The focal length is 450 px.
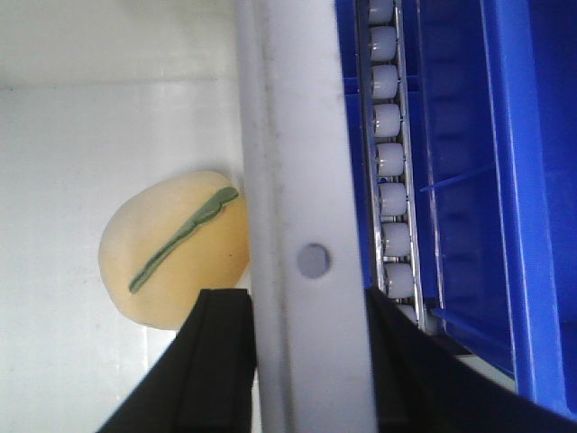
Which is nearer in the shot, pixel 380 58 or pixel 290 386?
pixel 290 386

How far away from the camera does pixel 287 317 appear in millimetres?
75

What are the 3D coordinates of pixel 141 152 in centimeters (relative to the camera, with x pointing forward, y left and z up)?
(30.7, 10.1, 3.4)

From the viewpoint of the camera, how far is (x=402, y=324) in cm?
9.3

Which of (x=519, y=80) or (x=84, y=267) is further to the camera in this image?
(x=84, y=267)

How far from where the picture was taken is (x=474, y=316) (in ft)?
0.989

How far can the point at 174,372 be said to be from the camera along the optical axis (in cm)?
8.0

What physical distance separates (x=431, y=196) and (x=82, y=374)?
289 mm

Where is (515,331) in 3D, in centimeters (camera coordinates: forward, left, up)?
(19.2, -9.7, -5.6)

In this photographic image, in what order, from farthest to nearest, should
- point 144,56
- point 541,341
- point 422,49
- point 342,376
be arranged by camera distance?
point 422,49 → point 144,56 → point 541,341 → point 342,376

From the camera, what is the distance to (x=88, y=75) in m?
0.296

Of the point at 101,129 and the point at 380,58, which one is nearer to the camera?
the point at 101,129

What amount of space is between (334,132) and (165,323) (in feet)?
0.624

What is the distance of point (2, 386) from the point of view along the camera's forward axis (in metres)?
0.288

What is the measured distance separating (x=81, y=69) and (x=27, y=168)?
0.078 m

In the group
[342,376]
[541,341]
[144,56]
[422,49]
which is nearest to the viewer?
[342,376]

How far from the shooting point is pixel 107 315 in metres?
0.297

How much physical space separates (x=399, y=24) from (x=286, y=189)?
375 mm

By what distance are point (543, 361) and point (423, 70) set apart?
263 mm

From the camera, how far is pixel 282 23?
79 millimetres

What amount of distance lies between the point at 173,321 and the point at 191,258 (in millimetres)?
36

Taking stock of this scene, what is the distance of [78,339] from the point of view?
295 millimetres

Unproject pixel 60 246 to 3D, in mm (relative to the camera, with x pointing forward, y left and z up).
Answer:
(300, 151, -30)
